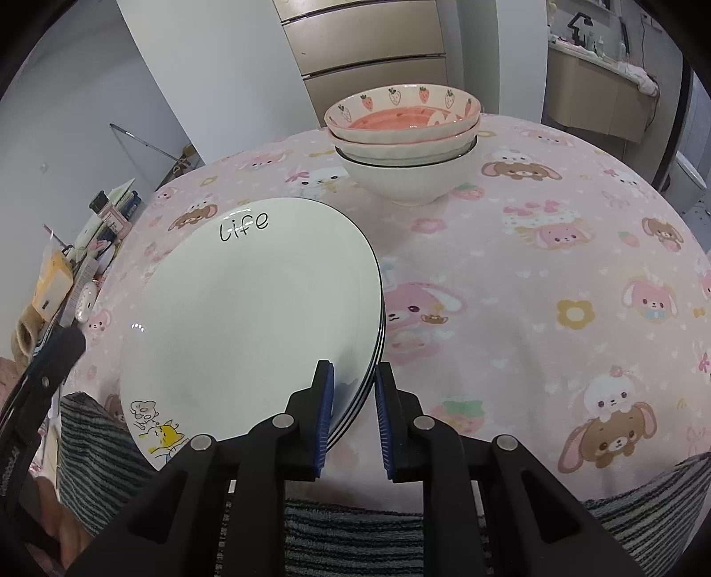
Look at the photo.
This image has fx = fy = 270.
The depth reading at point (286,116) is 1268 mm.
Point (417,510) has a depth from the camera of 111 mm.
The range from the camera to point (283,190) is 283 mm.
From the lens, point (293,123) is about 1312 mm away.
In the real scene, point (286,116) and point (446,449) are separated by 1674 mm, point to point.
